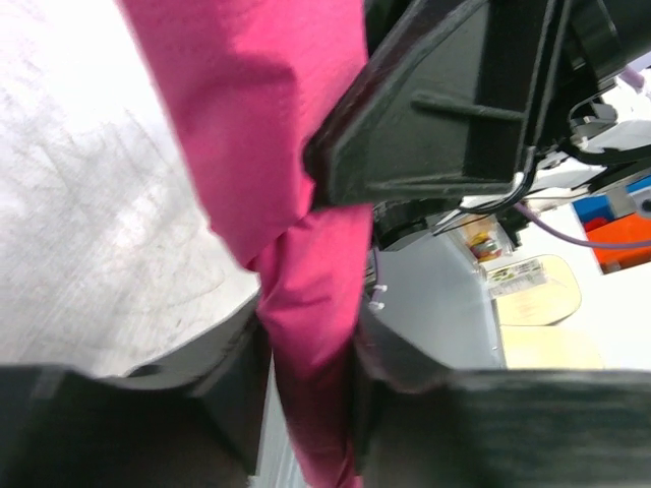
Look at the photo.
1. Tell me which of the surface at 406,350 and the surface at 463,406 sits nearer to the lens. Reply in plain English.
Of the surface at 406,350 and the surface at 463,406, the camera is closer to the surface at 463,406.
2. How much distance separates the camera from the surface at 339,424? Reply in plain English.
The surface at 339,424 appears at a camera distance of 4.3 inches.
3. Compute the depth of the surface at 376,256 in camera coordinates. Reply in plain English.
The estimated depth of the surface at 376,256 from the camera is 21.1 inches.
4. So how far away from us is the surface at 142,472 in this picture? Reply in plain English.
The estimated depth of the surface at 142,472 from the camera is 1.8 inches.
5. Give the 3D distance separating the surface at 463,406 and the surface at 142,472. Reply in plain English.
As the crow flies, the surface at 463,406 to the surface at 142,472 is 1.5 inches.
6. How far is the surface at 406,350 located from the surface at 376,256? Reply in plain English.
In the real scene, the surface at 406,350 and the surface at 376,256 are separated by 17.9 inches, point to point.
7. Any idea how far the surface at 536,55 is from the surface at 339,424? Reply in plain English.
The real-world distance between the surface at 536,55 and the surface at 339,424 is approximately 4.7 inches.
